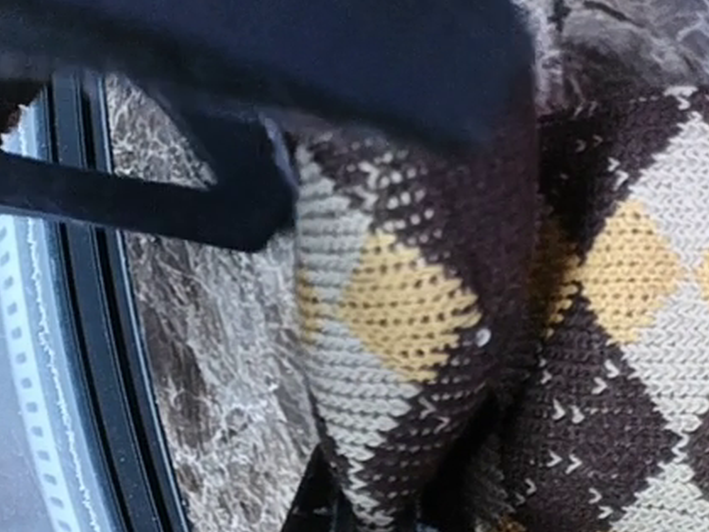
(1) Which is nearer to the camera, would you say: the spot at (488, 497) or the spot at (147, 401)?
Solution: The spot at (488, 497), by the look of it.
(2) Measured from the camera, is the spot at (308, 298) farther than the spot at (75, 320)? Yes or no?
Solution: No
(3) What depth would a depth sensor at the camera report for the spot at (443, 423)?
Solution: 6.5 cm or so.
(4) For this image, determine the depth of the spot at (598, 514).
Solution: The depth is 6.8 cm.
(5) How long would a straight line from the spot at (75, 320) to the spot at (517, 524) be?
Solution: Straight line: 16.6 cm.
